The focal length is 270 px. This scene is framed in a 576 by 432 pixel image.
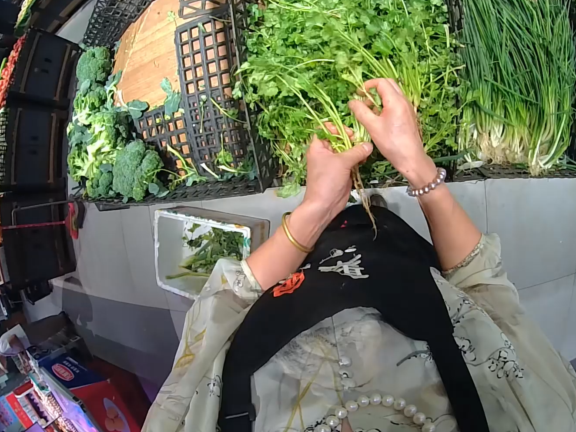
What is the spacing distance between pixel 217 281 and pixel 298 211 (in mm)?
171

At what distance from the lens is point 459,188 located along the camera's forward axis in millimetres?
1206

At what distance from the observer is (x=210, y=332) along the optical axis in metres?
0.25

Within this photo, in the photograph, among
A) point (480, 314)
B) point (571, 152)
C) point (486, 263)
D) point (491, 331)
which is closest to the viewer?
point (491, 331)

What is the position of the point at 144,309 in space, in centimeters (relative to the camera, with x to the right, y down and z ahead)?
(-114.6, 72.6, 179.5)

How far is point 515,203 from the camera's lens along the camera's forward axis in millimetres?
949

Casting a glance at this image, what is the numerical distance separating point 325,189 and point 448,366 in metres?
0.24

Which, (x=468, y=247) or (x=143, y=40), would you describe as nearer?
(x=468, y=247)

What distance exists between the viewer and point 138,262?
1.74 meters

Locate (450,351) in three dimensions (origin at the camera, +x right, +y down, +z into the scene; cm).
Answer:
(12.5, 11.0, 16.5)

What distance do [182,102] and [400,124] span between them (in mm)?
477

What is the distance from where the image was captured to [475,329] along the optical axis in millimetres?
164

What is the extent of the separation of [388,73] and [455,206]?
217 mm

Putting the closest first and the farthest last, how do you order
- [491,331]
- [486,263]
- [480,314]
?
[491,331]
[480,314]
[486,263]

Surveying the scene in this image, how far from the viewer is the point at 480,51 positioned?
1.037 ft

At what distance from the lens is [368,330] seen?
0.691 feet

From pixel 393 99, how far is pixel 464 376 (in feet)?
0.96

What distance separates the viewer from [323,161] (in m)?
0.33

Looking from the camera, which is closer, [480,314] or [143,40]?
[480,314]

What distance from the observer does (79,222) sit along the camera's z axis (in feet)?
5.89

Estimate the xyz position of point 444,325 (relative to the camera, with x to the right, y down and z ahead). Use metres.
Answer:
(0.130, 0.096, 0.186)

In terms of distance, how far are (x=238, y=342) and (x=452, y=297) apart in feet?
0.69

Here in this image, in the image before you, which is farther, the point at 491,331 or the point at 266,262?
the point at 266,262
